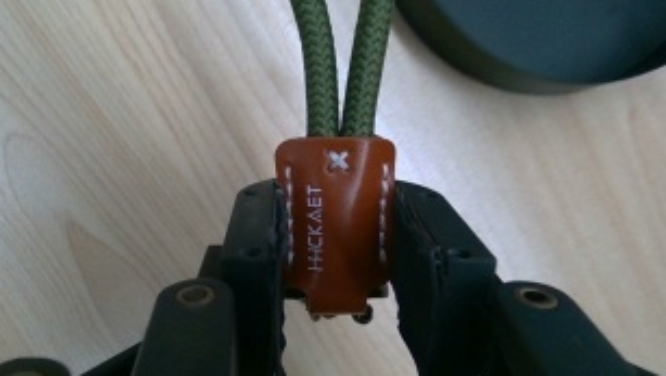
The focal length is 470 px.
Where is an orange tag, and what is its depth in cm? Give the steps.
Position in the image: (333, 170)
Edge pixels: (335, 138), (335, 314)
Apparent size = 314 - 138 = 176 px
Real size ≈ 3.6 cm
Distance = focal length · real size / apparent size = 470 · 3.6 / 176 = 9.6 cm
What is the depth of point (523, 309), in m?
0.07
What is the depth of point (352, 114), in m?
0.09
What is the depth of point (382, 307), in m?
0.20
